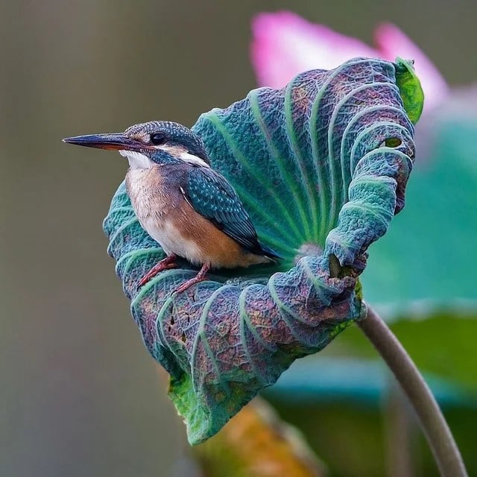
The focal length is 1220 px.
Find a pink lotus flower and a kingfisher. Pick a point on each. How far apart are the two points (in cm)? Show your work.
Pink lotus flower: pixel (330, 51), depth: about 73.2 cm
Kingfisher: pixel (182, 200), depth: about 57.7 cm
Gap in the image plane: about 12.5 cm
Depth gap = 73.2 - 57.7 = 15.5 cm
Distance = sqrt(gap in the image plane^2 + depth gap^2) = sqrt(12.5^2 + 15.5^2) = 19.9 cm
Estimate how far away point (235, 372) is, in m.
0.517
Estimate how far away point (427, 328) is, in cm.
76.0
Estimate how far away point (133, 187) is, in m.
0.586
